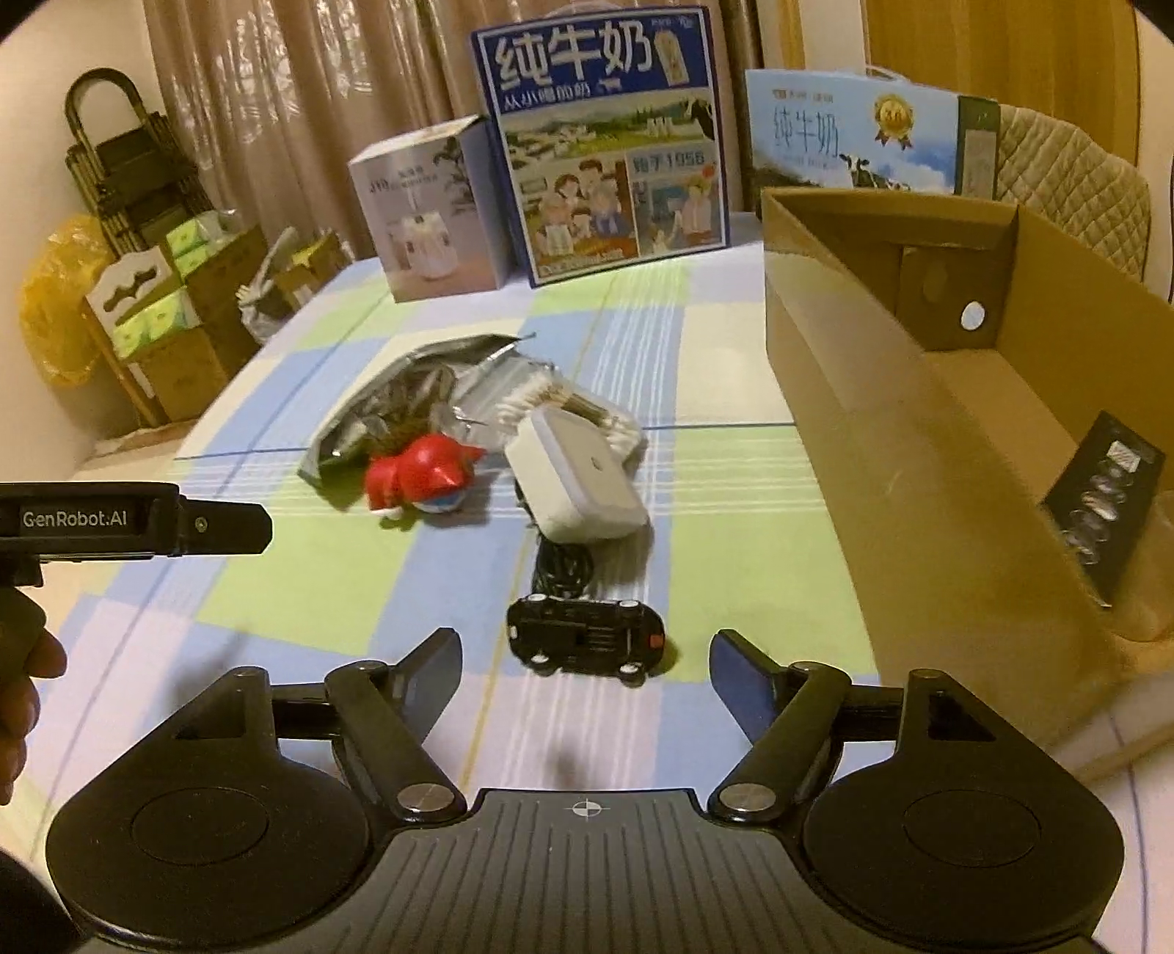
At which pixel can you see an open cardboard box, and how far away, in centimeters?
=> (947, 441), 12.8 centimeters
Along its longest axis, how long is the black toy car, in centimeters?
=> approx. 6.6 centimeters
